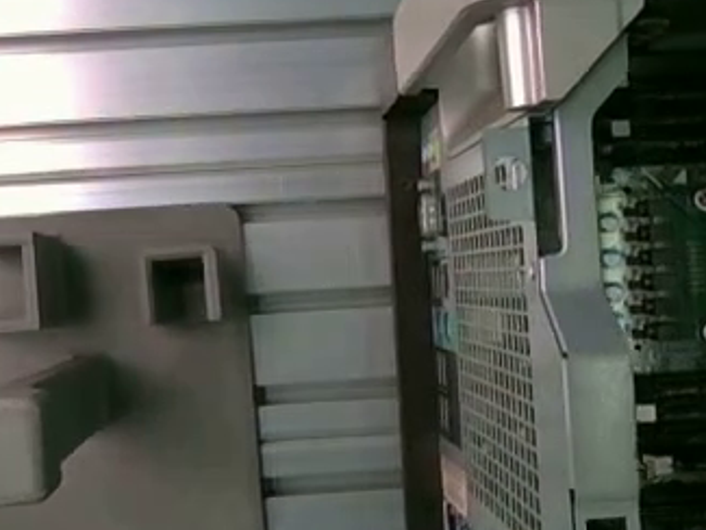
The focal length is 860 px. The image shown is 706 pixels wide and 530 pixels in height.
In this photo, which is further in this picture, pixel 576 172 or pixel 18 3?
pixel 18 3

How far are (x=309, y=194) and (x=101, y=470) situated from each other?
14.8cm

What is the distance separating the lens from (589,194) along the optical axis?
0.23 m

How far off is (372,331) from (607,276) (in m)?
0.10

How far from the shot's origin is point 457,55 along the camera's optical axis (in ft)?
0.89

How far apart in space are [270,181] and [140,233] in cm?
6.1

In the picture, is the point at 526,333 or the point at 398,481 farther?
the point at 398,481

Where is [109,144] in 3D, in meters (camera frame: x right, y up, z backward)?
(-0.106, 0.053, -0.368)

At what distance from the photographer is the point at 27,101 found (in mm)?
364

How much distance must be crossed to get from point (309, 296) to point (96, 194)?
103 mm

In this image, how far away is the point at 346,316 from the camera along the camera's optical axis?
377 millimetres

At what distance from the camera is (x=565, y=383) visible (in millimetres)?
212

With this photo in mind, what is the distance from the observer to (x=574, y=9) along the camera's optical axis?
21.7cm

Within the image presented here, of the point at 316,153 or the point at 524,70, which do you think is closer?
the point at 524,70

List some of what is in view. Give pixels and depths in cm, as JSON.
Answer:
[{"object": "grey tray", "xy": [168, 439], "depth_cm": 36.3}]

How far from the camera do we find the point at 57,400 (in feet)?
0.84

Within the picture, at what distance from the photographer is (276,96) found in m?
0.38

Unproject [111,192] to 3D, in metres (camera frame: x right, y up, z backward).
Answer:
(-0.105, 0.032, -0.367)
